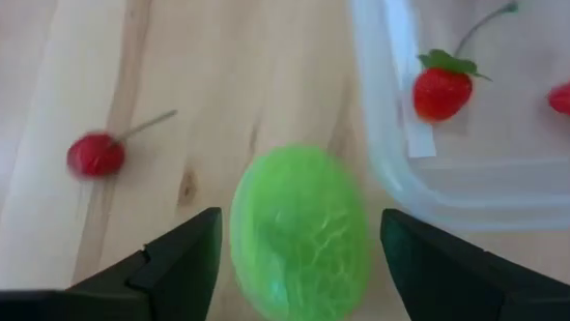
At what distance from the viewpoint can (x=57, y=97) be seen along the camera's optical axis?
17.0 cm

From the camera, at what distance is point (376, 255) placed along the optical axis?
0.501ft

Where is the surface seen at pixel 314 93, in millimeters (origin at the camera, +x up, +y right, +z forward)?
(33, 14, 167)

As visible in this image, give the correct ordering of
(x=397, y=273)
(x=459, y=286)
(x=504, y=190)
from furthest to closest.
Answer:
(x=504, y=190) > (x=397, y=273) > (x=459, y=286)

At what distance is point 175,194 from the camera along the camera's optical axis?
0.160 meters

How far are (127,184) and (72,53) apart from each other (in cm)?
7.9

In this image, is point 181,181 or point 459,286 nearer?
point 459,286

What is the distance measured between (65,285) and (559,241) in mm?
227

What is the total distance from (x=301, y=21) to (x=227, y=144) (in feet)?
0.243

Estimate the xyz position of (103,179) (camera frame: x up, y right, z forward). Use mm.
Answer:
(-10, -90, 162)

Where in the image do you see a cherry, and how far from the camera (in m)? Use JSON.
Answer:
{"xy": [95, 154], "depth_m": 0.149}

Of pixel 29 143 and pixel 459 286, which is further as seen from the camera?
pixel 29 143

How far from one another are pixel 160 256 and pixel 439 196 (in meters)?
0.130

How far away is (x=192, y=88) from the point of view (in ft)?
0.553

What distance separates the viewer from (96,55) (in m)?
0.173

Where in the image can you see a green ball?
(298,233)

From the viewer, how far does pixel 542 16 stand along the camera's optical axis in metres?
0.170

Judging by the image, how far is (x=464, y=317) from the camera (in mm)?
69

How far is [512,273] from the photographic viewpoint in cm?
6.6

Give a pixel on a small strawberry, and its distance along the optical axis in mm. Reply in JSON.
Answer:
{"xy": [440, 86], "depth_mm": 145}
